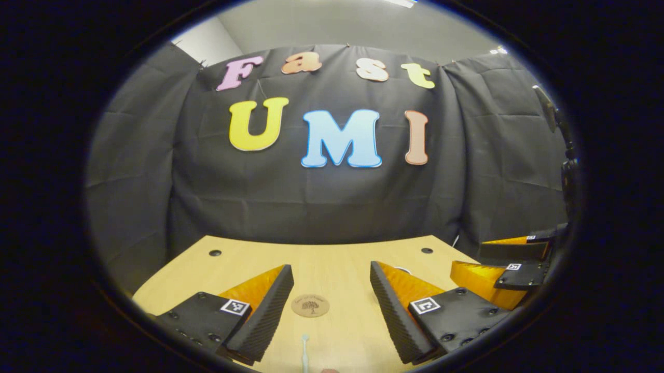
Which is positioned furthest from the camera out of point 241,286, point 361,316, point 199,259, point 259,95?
point 259,95

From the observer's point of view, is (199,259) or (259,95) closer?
(199,259)

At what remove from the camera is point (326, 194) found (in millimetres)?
806

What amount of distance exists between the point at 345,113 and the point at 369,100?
0.18m

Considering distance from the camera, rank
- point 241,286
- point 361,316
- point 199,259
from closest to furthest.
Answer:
point 241,286 < point 361,316 < point 199,259

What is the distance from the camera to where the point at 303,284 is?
42.6 cm

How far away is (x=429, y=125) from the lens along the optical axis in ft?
2.61

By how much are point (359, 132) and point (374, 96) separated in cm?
28.3

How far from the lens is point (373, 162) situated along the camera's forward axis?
2.628 feet

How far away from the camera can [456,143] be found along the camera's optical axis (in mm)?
759

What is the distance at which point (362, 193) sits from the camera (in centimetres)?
81.9

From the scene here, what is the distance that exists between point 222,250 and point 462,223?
4.278 feet

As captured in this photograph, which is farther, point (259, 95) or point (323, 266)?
point (259, 95)

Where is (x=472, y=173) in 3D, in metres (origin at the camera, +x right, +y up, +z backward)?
(0.814, 0.128, -0.711)

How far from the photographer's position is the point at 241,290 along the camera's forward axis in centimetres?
9.0

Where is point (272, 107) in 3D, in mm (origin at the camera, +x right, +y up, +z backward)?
(-321, 516, -731)

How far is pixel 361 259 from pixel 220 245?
60.5 centimetres

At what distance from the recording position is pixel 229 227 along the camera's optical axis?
2.559 ft

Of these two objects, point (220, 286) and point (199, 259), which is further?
point (199, 259)

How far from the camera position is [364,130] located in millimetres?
780

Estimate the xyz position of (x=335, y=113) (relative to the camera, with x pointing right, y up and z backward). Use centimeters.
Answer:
(1.3, 46.0, -76.0)

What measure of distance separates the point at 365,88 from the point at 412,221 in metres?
0.90

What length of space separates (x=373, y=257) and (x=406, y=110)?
0.89 meters
